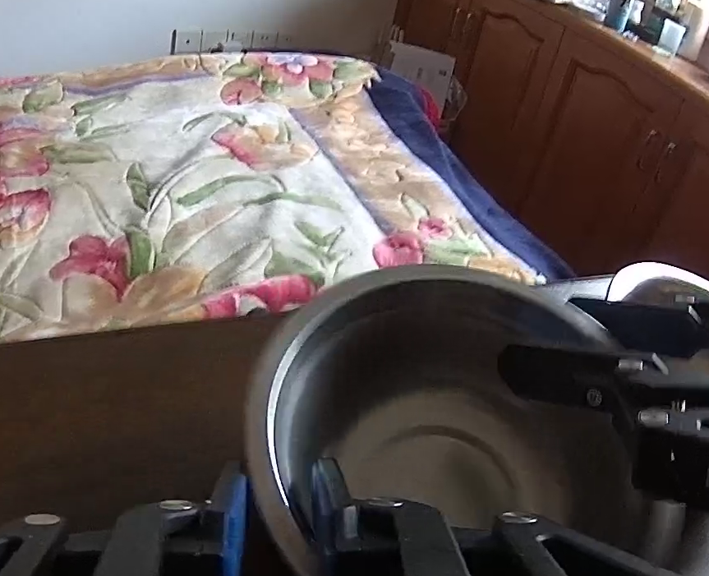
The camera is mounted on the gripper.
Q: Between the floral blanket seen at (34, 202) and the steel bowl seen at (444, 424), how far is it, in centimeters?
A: 69.2 centimeters
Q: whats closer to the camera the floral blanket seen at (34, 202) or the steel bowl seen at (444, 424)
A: the steel bowl
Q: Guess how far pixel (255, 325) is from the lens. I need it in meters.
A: 0.245 meters
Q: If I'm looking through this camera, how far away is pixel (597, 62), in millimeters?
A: 1317 millimeters
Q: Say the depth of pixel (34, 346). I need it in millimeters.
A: 208 millimeters
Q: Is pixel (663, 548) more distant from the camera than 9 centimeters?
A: yes
